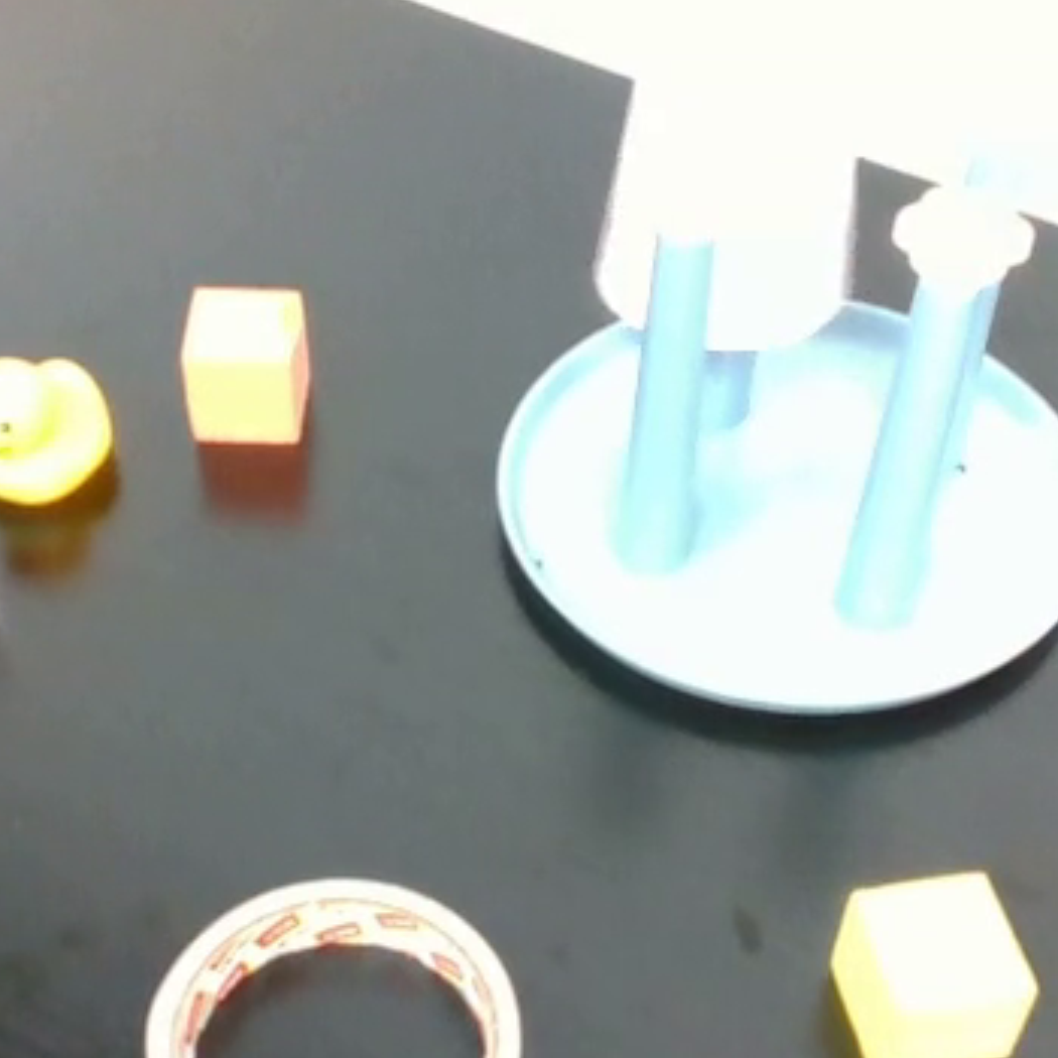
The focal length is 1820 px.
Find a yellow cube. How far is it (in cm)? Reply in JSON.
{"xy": [929, 977], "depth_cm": 43.6}
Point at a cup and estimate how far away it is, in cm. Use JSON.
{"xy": [736, 204], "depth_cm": 51.3}
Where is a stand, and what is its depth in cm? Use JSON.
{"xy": [796, 542], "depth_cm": 57.3}
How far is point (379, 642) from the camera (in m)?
0.562
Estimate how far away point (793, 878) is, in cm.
49.6
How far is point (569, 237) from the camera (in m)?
0.702
